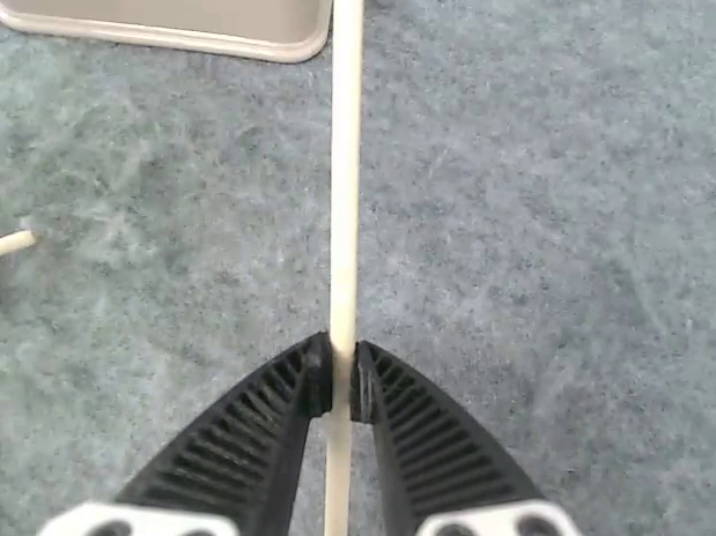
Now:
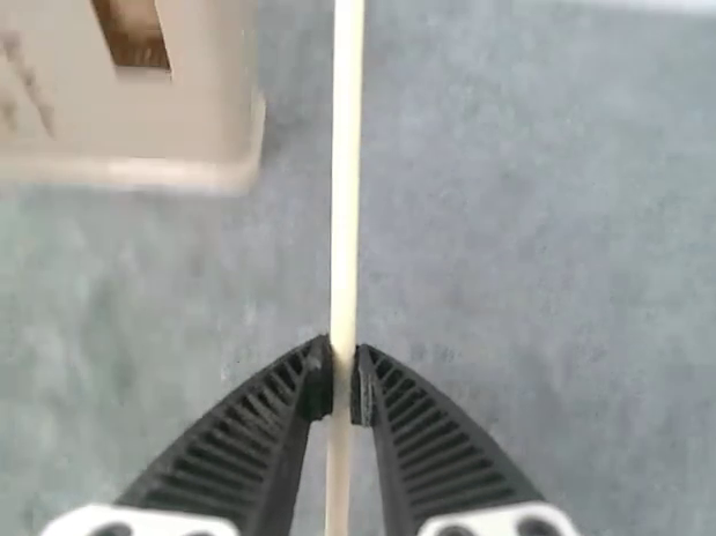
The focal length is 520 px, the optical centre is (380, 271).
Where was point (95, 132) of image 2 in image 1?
out of view
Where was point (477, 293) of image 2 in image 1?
[562, 191]
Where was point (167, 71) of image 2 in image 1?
out of view
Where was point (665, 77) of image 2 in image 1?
out of view
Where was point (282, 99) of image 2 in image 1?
out of view
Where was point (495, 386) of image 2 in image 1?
[574, 294]
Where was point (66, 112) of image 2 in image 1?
out of view
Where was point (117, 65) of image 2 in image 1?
out of view
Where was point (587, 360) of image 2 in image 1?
[680, 275]
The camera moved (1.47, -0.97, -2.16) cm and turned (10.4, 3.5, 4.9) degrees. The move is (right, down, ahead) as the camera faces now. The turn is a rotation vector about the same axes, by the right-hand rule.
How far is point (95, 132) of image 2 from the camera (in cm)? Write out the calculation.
Match in image 1: out of view, so can't triangulate
Estimated depth ≈ 23.0 cm
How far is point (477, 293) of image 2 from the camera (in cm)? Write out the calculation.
Match in image 1: (562, 191)
Lens distortion: small
With the camera's turn undone = (562, 191) rotated by (-10.4, -3.5, -4.9) degrees = (522, 273)
Shift in x = 522 - 477 = 45 px
Pixels from centre = 522 - 380 = 142 px
Depth = (focal length × move right - pixels from centre × move ahead) / shift = (520 × 1.47 - 142 × (-2.16)) / 45 = (764.4 - (-306.72)) / 45 = 1071.12 / 45 = 23.8 cm
